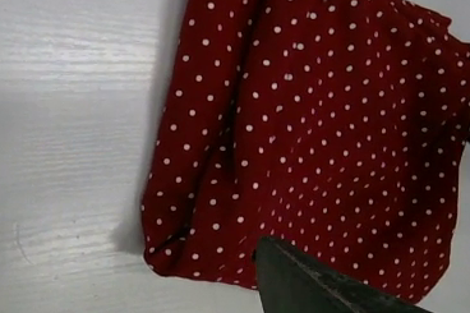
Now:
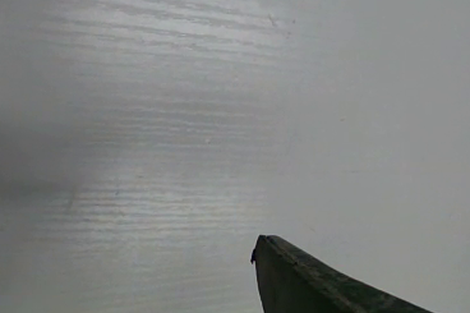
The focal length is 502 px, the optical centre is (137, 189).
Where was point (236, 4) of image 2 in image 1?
out of view
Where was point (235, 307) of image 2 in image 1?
[148, 110]
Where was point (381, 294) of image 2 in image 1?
on the gripper
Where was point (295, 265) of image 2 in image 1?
on the gripper
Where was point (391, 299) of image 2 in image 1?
on the gripper
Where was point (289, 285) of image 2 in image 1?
on the gripper
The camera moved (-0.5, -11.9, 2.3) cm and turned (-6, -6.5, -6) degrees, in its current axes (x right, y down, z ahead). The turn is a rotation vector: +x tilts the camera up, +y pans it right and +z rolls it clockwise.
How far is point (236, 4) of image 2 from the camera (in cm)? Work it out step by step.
Match in image 1: out of view, so can't triangulate
Depth by eye ≈ 18.4 cm
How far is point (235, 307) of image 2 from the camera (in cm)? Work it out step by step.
Match in image 1: (148, 110)
Lens distortion: small
Corrected for the turn = (148, 110) rotated by (6, 6.5, 6) degrees = (218, 59)
Parallax in y = 59 - 307 = -248 px
Pixels from centre = 59 - 189 = -130 px
Depth = (focal length · move down - pixels from centre · move ahead) / parallax = (502 · (-11.9) - (-130) · 2.3) / (-248) = (-5973.8 - (-299)) / (-248) = -5674.8 / (-248) = 22.9 cm
